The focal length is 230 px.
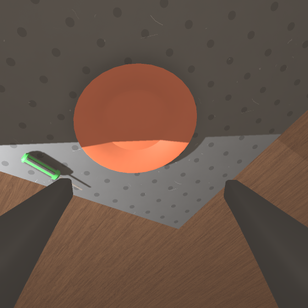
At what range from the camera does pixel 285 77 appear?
14.93 inches

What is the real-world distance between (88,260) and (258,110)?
7.204 ft

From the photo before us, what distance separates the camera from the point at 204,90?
369 mm

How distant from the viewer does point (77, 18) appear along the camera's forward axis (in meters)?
0.285

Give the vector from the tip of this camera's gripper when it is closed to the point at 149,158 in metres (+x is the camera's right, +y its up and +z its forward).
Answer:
(-0.006, 0.010, 0.289)

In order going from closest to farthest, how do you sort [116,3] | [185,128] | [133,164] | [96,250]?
[116,3]
[185,128]
[133,164]
[96,250]

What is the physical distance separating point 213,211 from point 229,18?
6.192ft

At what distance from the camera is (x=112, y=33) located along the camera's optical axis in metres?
0.301

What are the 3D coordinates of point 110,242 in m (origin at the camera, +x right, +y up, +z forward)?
(-0.379, -0.775, 2.039)

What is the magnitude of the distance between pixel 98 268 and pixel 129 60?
2.350 metres

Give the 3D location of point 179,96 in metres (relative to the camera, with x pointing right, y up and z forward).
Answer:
(0.039, 0.088, 0.354)

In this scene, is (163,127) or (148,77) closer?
(148,77)

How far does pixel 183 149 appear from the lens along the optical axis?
410 mm

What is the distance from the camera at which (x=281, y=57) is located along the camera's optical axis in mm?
357

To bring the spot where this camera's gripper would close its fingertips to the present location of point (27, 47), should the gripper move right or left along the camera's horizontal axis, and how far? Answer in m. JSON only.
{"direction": "left", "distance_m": 0.157}

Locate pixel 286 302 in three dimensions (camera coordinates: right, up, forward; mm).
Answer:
(40, -45, 71)

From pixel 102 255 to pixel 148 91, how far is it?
2123 mm

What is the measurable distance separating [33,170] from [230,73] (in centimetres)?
36.6

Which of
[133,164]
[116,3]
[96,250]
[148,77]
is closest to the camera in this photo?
[116,3]

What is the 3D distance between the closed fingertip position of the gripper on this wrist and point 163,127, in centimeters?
27.2

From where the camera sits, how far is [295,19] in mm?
328

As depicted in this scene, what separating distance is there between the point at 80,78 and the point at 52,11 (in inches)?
3.28

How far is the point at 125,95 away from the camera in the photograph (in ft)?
1.144

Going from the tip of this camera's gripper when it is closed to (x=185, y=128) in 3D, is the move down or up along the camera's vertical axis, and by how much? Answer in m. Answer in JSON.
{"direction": "up", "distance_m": 0.062}

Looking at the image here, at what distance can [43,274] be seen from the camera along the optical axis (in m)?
2.164

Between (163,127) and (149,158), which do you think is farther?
(149,158)
